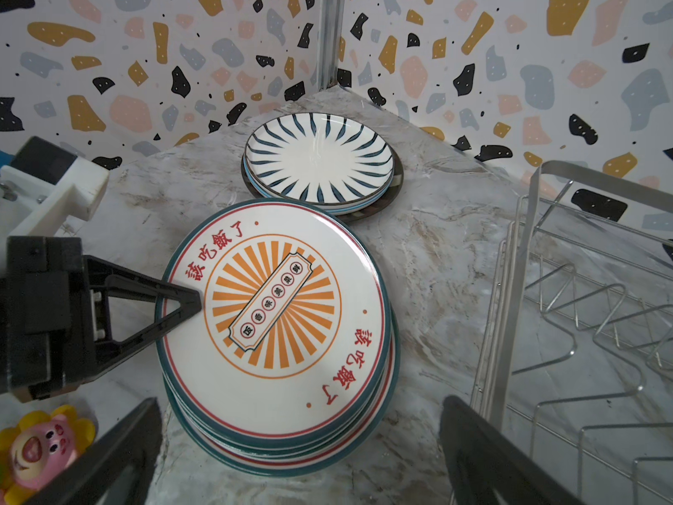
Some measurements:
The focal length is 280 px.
| vertical error from the gripper axis to the pig-and-strawberry toy at <31, 446>, wrist view (cm; use signs: + is down) | 10.6 |
| fingertip-to-pig-and-strawberry toy at <31, 446> lateral offset (cm; positive means right) | -17.8 |
| the pig-and-strawberry toy at <31, 446> axial distance ahead of gripper (cm) | 5.3 |
